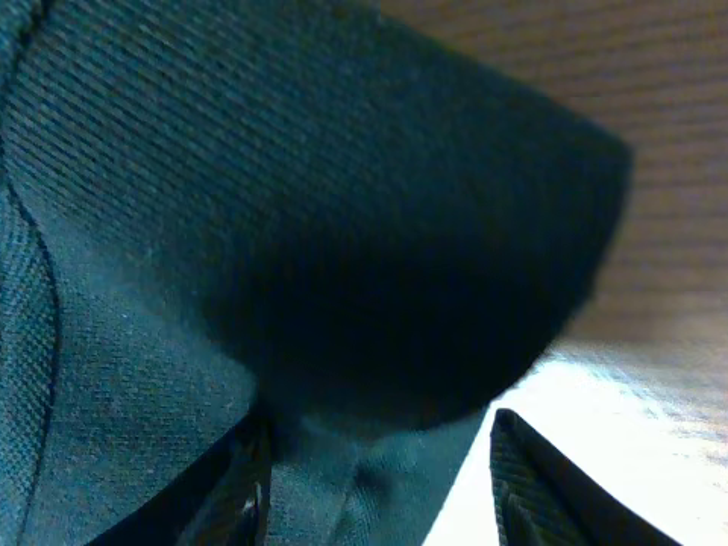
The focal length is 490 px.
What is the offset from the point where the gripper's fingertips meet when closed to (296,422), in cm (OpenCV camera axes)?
(-1.9, 0.3, 2.9)

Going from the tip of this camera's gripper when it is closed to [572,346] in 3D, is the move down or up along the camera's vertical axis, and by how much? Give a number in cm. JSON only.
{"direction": "up", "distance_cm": 1.8}

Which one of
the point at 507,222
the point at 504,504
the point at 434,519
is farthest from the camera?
the point at 434,519

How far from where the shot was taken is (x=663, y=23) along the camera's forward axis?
91 mm

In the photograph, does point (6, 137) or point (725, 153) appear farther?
point (6, 137)

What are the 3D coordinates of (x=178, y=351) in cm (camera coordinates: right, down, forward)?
(-4.7, 2.0, 12.5)

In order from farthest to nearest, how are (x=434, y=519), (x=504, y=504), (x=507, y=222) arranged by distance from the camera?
1. (x=434, y=519)
2. (x=507, y=222)
3. (x=504, y=504)

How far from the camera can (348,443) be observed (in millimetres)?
124

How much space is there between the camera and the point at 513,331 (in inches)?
4.39

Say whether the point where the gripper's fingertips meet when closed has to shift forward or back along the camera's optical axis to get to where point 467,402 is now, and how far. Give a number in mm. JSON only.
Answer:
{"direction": "forward", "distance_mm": 22}

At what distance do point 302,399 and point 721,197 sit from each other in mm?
101

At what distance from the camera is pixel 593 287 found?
105 millimetres

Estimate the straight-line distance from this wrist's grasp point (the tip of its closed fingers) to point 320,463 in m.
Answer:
0.037

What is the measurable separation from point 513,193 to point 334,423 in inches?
2.76

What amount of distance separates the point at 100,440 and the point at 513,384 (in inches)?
4.21

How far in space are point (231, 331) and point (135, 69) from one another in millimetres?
64

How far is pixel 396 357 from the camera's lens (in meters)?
0.117

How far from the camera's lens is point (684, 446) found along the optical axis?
0.106m

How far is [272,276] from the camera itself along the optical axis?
0.117 meters

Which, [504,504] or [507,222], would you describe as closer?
[504,504]

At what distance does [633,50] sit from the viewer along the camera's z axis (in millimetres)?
93

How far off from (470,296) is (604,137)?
43mm

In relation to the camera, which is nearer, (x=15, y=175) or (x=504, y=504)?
(x=504, y=504)

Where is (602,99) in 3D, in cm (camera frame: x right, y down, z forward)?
(4.8, -3.5, 9.7)

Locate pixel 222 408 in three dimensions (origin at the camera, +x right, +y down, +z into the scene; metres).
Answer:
(-0.036, 0.035, 0.126)

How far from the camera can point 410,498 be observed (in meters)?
0.127
